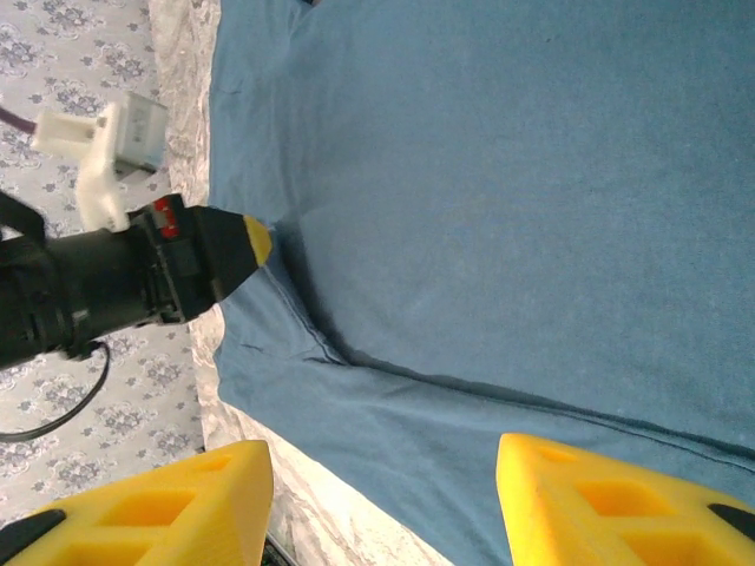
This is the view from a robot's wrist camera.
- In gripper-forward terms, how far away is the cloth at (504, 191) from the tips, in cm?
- 14.0 centimeters
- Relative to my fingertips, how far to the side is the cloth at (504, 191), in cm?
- 5.7 centimeters right
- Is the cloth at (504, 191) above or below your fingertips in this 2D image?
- above
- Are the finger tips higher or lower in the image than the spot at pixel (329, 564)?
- higher
